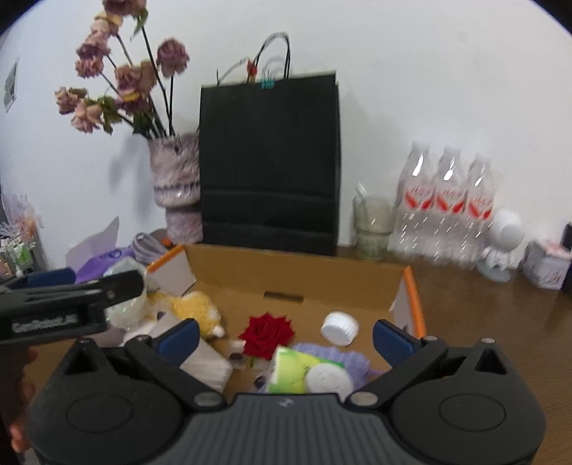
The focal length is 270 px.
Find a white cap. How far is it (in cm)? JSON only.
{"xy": [340, 328], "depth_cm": 27.7}
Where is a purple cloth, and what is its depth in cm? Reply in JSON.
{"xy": [352, 360], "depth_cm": 25.7}
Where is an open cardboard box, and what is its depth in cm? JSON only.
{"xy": [297, 274], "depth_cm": 36.2}
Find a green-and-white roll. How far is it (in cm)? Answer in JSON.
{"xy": [304, 372], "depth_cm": 20.6}
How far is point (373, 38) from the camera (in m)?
0.352
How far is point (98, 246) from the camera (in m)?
0.338
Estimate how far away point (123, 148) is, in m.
0.638
